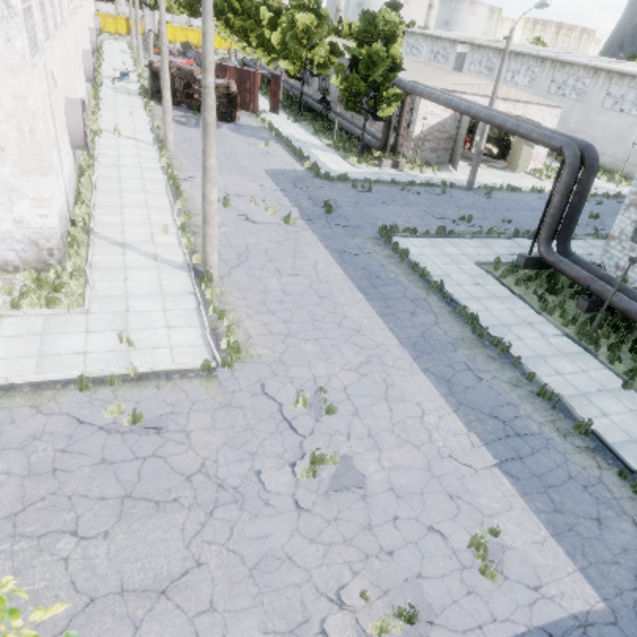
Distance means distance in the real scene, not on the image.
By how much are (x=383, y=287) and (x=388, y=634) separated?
42.2 feet

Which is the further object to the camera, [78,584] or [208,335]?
[208,335]

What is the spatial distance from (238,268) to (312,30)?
33.2 m

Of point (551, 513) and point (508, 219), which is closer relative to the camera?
point (551, 513)

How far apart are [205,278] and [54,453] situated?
796cm

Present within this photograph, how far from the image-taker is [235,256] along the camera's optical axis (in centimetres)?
1952

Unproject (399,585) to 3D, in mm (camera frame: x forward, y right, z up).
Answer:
(8197, 1407, -4623)

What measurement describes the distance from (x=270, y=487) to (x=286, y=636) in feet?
9.63

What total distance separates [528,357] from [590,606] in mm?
8567

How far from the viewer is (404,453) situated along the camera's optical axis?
1112 centimetres

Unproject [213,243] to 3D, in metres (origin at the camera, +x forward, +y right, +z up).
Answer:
(16.92, -3.29, 2.32)

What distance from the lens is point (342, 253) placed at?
21.2 metres

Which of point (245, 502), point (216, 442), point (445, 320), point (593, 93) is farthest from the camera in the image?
point (593, 93)

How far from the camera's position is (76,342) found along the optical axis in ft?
44.5

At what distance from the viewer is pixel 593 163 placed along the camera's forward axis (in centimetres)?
1985

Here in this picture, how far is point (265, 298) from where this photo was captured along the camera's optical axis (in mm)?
16867

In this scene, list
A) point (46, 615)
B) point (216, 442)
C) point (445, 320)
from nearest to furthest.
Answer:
point (46, 615) < point (216, 442) < point (445, 320)

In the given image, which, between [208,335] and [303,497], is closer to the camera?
[303,497]

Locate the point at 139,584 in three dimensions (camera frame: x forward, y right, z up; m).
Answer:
(7.93, -2.83, -4.25)

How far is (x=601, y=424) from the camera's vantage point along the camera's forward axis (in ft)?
42.0

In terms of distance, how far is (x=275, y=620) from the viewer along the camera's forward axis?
7.55 metres

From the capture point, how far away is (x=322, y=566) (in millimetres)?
8431

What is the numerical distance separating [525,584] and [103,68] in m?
60.4
